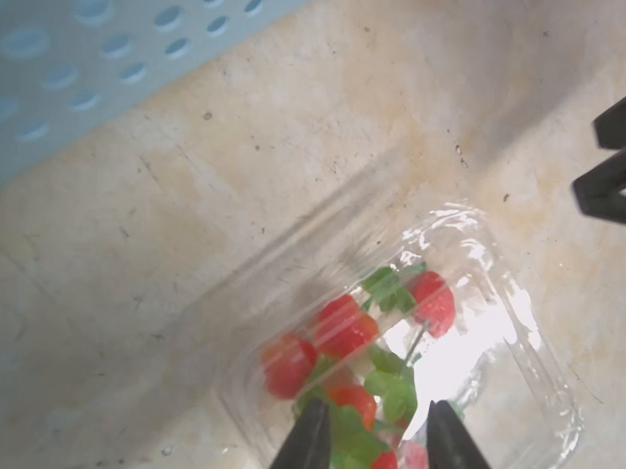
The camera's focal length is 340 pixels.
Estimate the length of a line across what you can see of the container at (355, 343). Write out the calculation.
Physical size ≈ 14.3 cm
Opposite edges: (251, 447), (528, 294)
Apparent size = √((528 - 251)² + (447 - 294)²) = 316 px
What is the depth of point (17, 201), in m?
0.102
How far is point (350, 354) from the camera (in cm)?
11.6
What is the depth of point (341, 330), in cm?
11.9
